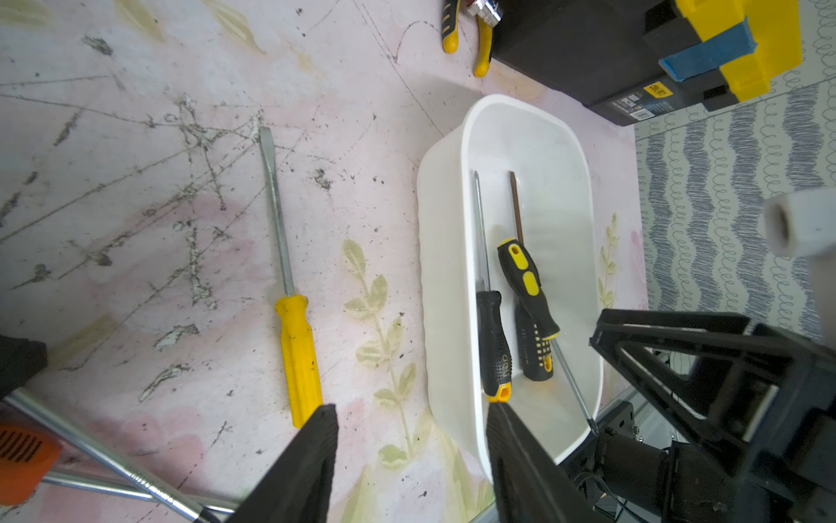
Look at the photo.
To be in line with the screwdriver at (297,336), the fingertips should slide 64 millimeters left.
The screwdriver at (297,336) sits 163 millimeters from the camera.
